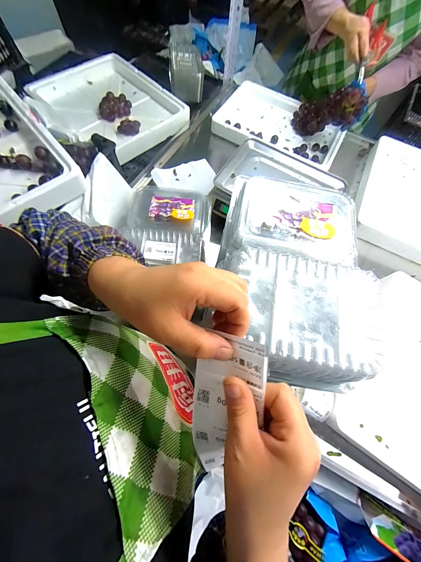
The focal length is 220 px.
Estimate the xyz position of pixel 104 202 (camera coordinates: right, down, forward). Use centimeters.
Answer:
(-27.7, -20.5, 58.6)

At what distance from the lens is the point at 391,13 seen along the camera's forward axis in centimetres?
58.7

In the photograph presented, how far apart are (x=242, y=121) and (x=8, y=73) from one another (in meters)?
0.900

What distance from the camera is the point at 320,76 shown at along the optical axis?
2.589 feet

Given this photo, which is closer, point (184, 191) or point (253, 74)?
point (184, 191)

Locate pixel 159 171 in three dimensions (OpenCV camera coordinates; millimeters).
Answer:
(-165, -356, 732)

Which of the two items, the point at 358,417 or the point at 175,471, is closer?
the point at 175,471

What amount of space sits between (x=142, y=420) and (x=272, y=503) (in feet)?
0.456

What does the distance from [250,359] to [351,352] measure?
0.129 metres

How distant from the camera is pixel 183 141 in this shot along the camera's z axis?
2.707ft

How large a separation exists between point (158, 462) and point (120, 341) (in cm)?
12.7

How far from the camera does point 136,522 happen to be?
0.181 meters

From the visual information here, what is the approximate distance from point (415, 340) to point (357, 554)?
49.9 centimetres

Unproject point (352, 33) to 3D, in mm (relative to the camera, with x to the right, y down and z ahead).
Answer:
(370, -642, 583)

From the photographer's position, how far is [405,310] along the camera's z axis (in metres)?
0.596

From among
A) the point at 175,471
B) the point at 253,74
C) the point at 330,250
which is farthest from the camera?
the point at 253,74

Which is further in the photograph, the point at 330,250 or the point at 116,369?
the point at 330,250

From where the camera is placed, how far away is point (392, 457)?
0.463 meters

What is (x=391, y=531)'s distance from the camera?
468mm

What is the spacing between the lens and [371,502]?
1.600 ft

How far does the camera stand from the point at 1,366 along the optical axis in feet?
0.553

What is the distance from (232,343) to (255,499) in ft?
0.348

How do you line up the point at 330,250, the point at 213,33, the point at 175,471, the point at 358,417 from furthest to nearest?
the point at 213,33 > the point at 358,417 > the point at 330,250 > the point at 175,471
